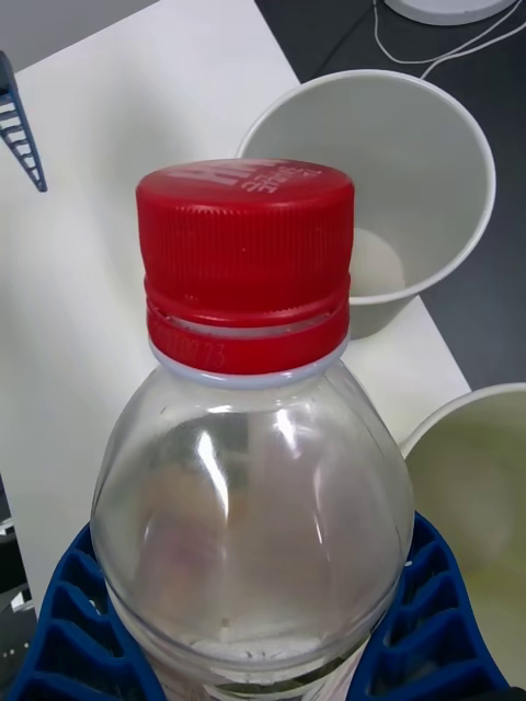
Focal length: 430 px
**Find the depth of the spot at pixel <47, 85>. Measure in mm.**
713

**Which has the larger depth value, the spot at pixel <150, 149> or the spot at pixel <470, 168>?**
spot at pixel <150, 149>

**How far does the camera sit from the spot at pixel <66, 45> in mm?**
742

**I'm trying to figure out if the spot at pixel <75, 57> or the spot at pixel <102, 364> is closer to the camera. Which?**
spot at pixel <102, 364>

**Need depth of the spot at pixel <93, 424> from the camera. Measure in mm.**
570

